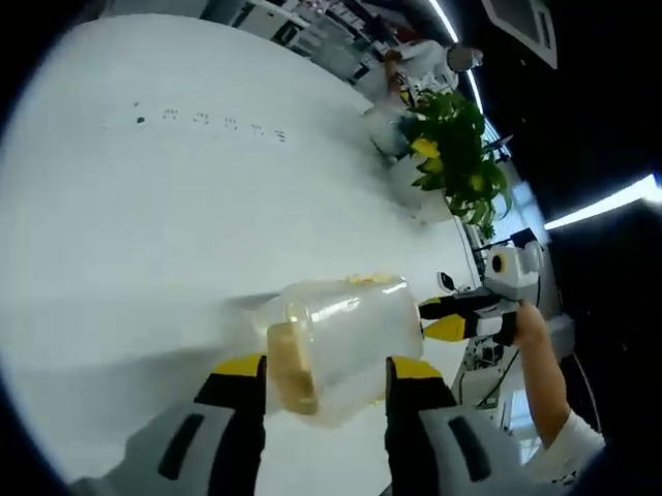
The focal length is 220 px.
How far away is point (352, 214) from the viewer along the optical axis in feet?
1.16

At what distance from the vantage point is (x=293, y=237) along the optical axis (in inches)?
9.82

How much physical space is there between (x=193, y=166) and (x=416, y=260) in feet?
1.54

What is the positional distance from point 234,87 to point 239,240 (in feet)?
0.95

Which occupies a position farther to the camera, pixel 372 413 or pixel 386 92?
pixel 386 92

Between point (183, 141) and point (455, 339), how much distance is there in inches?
14.61

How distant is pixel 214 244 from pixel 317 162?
23.1 centimetres

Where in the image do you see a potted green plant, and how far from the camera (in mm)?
(455, 155), 372 mm

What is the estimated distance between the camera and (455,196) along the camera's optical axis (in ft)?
1.50

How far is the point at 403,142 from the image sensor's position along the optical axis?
1.779 ft

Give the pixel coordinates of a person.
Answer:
(419, 63)

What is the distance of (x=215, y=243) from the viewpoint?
0.593 feet

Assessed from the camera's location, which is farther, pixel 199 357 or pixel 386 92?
pixel 386 92

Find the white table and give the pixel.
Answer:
(136, 227)

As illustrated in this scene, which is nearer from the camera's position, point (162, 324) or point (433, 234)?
point (162, 324)

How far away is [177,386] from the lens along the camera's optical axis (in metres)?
0.11

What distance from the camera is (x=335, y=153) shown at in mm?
396

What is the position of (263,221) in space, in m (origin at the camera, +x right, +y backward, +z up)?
(-0.069, -0.227, 0.037)

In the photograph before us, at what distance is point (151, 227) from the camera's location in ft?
0.46

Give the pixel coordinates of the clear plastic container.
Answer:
[353,330]

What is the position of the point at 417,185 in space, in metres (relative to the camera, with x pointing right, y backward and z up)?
(0.206, -0.451, 0.162)
